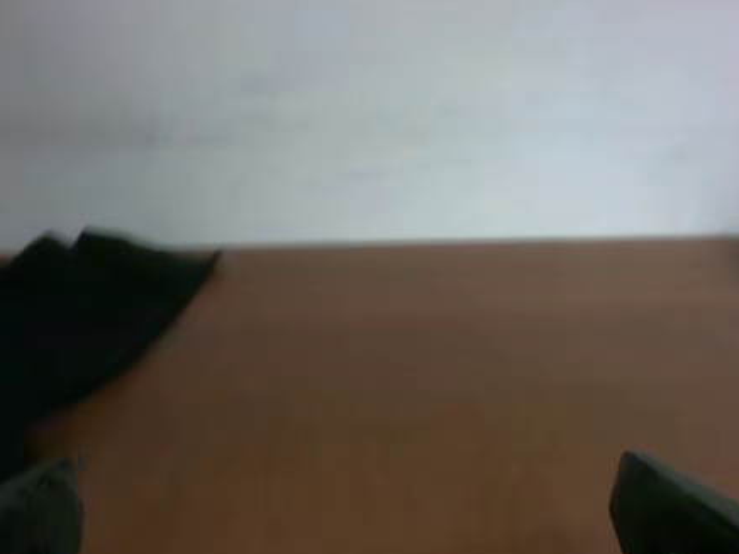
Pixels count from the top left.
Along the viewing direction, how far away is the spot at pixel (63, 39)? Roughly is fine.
Approx. 50 cm.

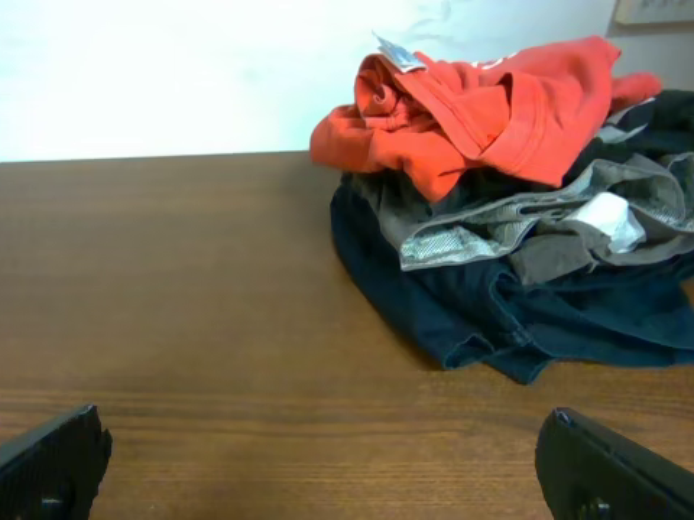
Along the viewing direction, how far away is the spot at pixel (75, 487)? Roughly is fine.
Approx. 8 cm.

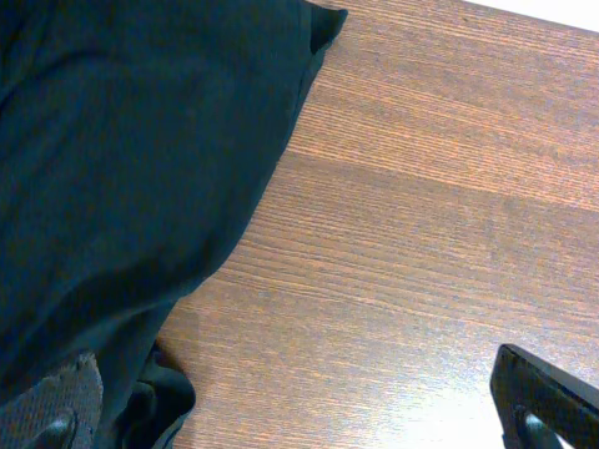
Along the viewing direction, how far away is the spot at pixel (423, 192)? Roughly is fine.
Approx. 31 cm.

